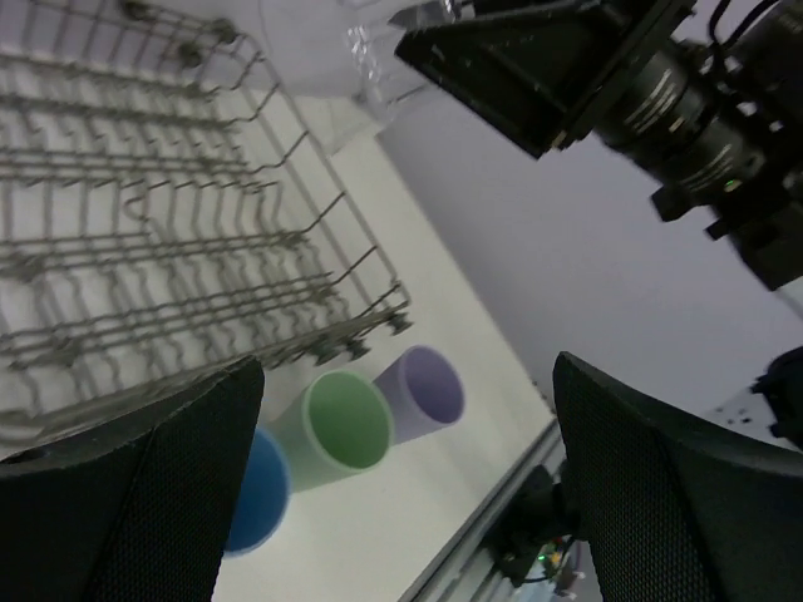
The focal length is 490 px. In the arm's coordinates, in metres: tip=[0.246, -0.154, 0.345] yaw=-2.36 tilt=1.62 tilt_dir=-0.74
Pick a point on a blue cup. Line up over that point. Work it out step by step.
Blue cup: at (264, 498)
Spot straight below the gripper: (96, 587)
Error right in the image ≈ 0.064 m
Error up in the image ≈ 0.046 m
Image right, in the arm's axes = (cos(yaw), sin(yaw)) = (cos(-2.36), sin(-2.36)) = (-0.710, -0.704)
Image up, in the arm's axes = (-sin(yaw), cos(yaw)) = (0.704, -0.710)
Move = error right × image right + error up × image up = 0.064 × (-0.710, -0.704) + 0.046 × (0.704, -0.710) = (-0.013, -0.078) m
New position = tip + move = (0.246, -0.154) + (-0.013, -0.078) = (0.233, -0.232) m
Distance to move = √((-0.013)² + (-0.078)²) = 0.079 m
Lined up before moving (within 0.02 m)? 0.079 ≥ 0.02, so no
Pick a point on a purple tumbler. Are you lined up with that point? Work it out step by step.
Purple tumbler: at (422, 388)
Spot straight below the gripper: (96, 587)
Error right in the image ≈ 0.221 m
Error up in the image ≈ 0.211 m
Image right, in the arm's axes = (cos(yaw), sin(yaw)) = (cos(-2.36), sin(-2.36)) = (-0.710, -0.704)
Image up, in the arm's axes = (-sin(yaw), cos(yaw)) = (0.704, -0.710)
Move = error right × image right + error up × image up = 0.221 × (-0.710, -0.704) + 0.211 × (0.704, -0.710) = (-0.008, -0.305) m
New position = tip + move = (0.246, -0.154) + (-0.008, -0.305) = (0.238, -0.459) m
Distance to move = √((-0.008)² + (-0.305)²) = 0.305 m
Lined up (within 0.02 m)? 0.305 ≥ 0.02, so no
